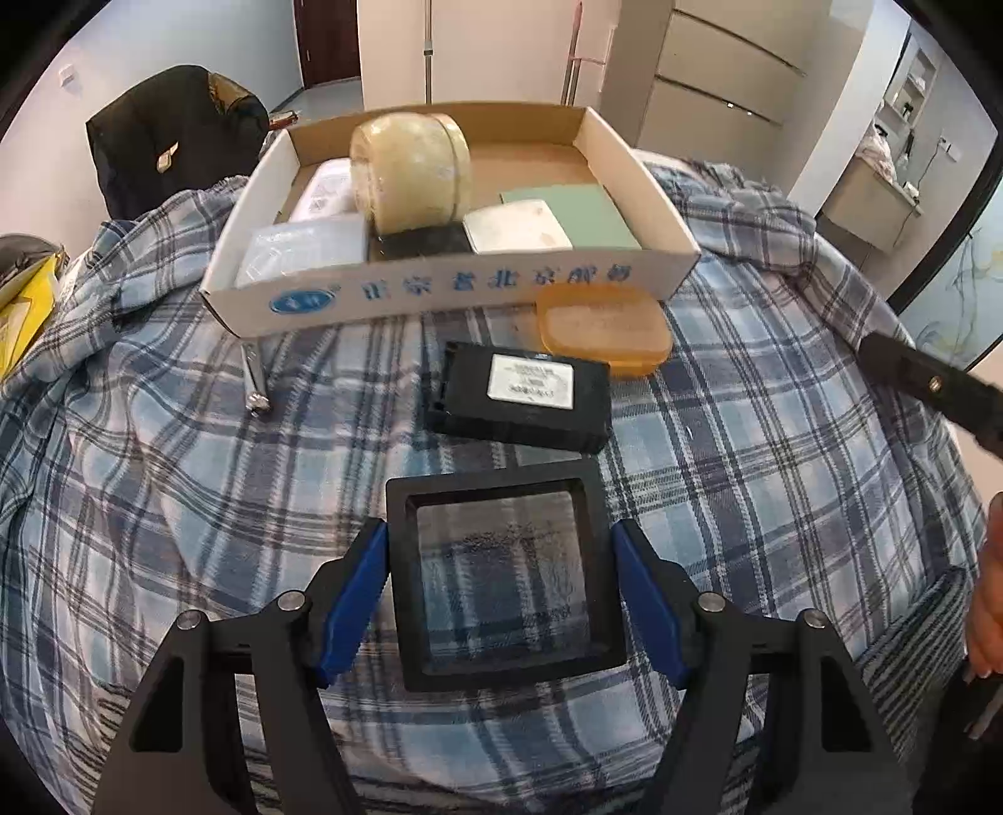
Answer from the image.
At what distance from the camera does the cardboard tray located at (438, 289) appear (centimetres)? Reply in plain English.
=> From where the picture was taken, the cardboard tray located at (438, 289) is about 16.2 cm away.
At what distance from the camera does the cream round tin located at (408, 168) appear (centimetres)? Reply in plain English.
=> From where the picture was taken, the cream round tin located at (408, 168) is about 14.0 cm away.
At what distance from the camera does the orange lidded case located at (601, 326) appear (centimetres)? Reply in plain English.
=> From where the picture was taken, the orange lidded case located at (601, 326) is about 16.0 cm away.
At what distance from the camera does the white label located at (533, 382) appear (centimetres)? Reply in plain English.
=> From where the picture was taken, the white label located at (533, 382) is about 14.4 cm away.
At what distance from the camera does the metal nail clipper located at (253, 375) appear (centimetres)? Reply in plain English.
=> From where the picture was taken, the metal nail clipper located at (253, 375) is about 15.2 cm away.
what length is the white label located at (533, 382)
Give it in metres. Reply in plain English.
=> Judging from the image, the white label located at (533, 382) is about 0.032 m long.
